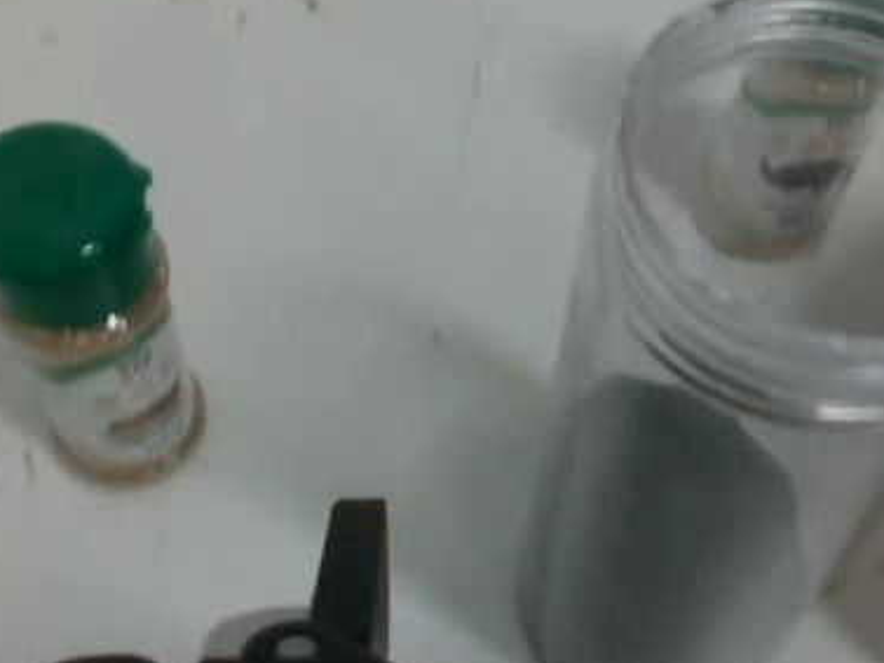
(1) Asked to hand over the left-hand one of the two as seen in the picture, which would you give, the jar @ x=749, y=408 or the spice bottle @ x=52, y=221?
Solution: the spice bottle
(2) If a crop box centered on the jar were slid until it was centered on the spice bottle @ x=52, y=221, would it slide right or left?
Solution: left
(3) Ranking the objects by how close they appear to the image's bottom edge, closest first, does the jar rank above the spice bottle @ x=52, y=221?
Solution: yes
